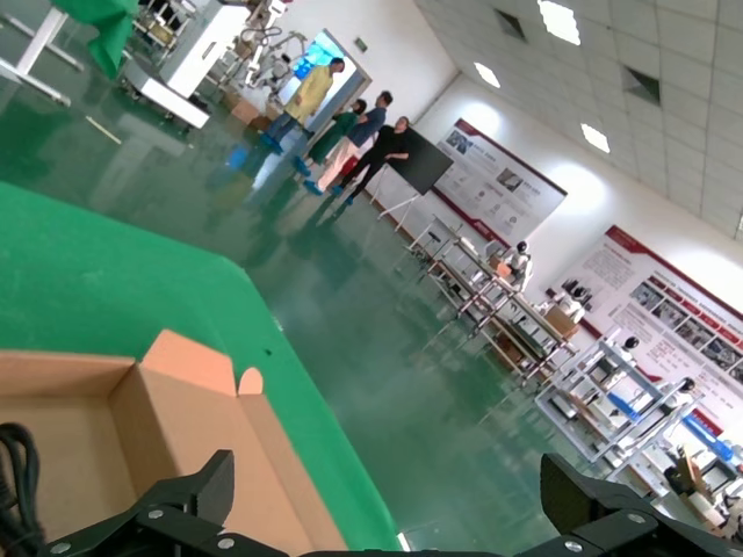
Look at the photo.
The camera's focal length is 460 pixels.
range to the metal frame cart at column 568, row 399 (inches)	187.2
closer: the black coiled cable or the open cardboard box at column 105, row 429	black coiled cable
